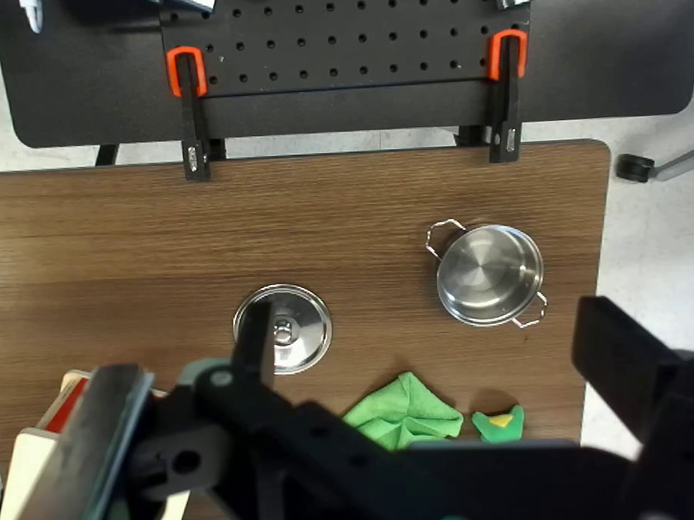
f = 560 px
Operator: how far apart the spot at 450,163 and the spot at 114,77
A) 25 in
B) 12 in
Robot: B) 12 in
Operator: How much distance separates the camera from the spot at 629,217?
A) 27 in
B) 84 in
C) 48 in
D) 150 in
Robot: C) 48 in
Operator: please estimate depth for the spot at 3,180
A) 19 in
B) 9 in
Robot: A) 19 in
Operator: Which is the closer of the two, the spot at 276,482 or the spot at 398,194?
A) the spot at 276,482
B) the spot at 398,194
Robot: A) the spot at 276,482
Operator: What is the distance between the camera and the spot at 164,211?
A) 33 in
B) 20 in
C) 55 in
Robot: B) 20 in
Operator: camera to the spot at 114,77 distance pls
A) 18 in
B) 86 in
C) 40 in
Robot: A) 18 in
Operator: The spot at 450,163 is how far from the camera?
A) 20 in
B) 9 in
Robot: A) 20 in
